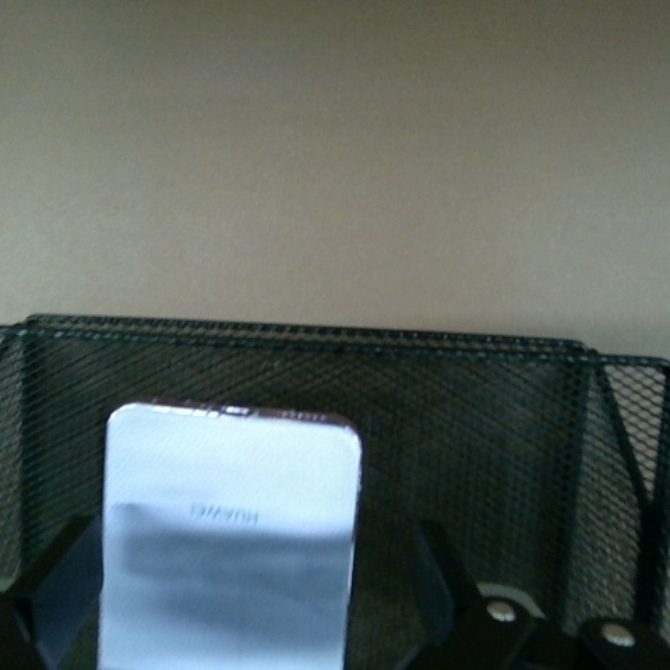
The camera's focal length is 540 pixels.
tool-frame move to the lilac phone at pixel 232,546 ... Left: 0.8cm; down: 0.0cm; back: 0.7cm.
